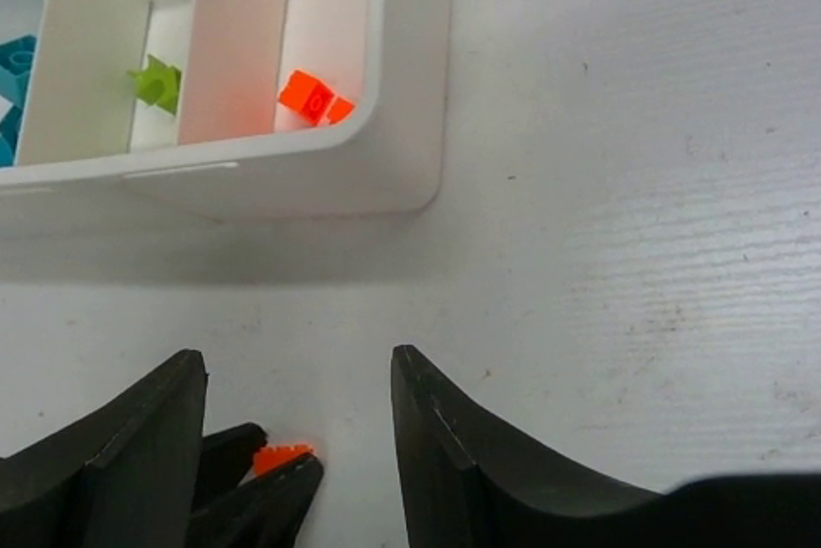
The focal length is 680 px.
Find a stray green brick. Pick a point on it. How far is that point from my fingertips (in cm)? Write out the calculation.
Where the fingertips would meet: at (297, 362), depth: about 14.9 cm
Stray green brick: at (159, 81), depth: about 32.4 cm
Forward = object depth - fingertip depth = 32.4 - 14.9 = 17.5 cm
Right of the fingertips: about -7.2 cm
Down from the fingertips: about -11.2 cm
Straight-line distance = sqrt(forward^2 + right^2 + down^2) = sqrt(17.5^2 + (-7.2)^2 + (-11.2)^2) = 22.0 cm
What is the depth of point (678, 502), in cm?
3.6
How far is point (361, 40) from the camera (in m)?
0.289
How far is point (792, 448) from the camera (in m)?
0.193
